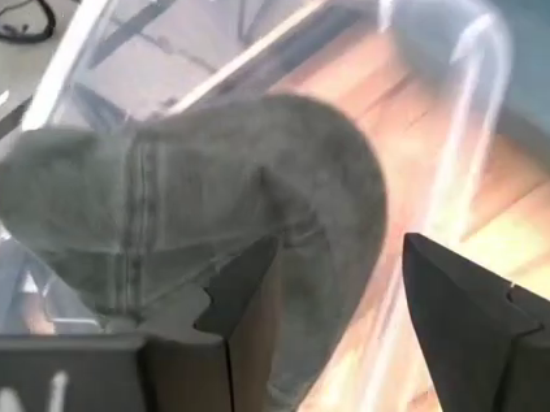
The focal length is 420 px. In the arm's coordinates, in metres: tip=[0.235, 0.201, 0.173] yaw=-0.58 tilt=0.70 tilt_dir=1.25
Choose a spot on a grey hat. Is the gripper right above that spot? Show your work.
Grey hat: at (186, 204)
Spot straight below the gripper: (383, 297)
Offset right in the picture: about -0.056 m
Offset up in the picture: about 0.021 m
Picture right, in the arm's axes = (cos(yaw), sin(yaw)) = (cos(-0.58), sin(-0.58)) = (0.836, -0.548)
Picture up, in the arm's axes = (-sin(yaw), cos(yaw)) = (0.548, 0.836)
Move = offset right * picture right + offset up * picture up = -0.056 * (0.836, -0.548) + 0.021 * (0.548, 0.836) = (-0.035, 0.048) m
Goal = tip + move = (0.235, 0.201) + (-0.035, 0.048) = (0.200, 0.249) m
Distance to move = sqrt((-0.035)^2 + 0.048^2) = 0.059 m
Lined up (within 0.02 m)? 0.059 >= 0.02, so no
